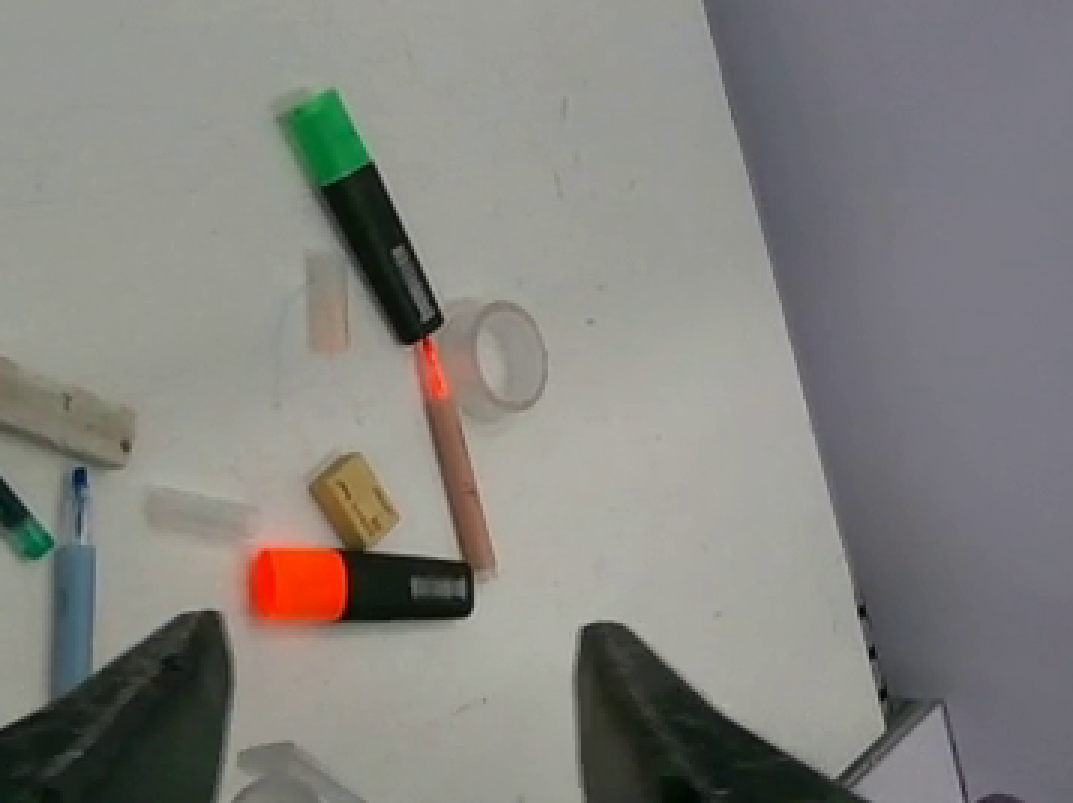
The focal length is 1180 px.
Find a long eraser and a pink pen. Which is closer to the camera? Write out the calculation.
Long eraser: pixel (49, 408), depth ≈ 37.0 cm
Pink pen: pixel (457, 465), depth ≈ 50.0 cm
Comparison: 37.0 < 50.0
Closer: long eraser
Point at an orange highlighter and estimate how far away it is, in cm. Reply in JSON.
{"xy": [358, 585], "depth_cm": 44.2}
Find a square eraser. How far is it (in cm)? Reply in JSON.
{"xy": [358, 498], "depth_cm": 45.3}
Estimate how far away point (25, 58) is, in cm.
38.9
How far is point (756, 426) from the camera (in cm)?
68.5
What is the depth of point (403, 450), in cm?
48.8
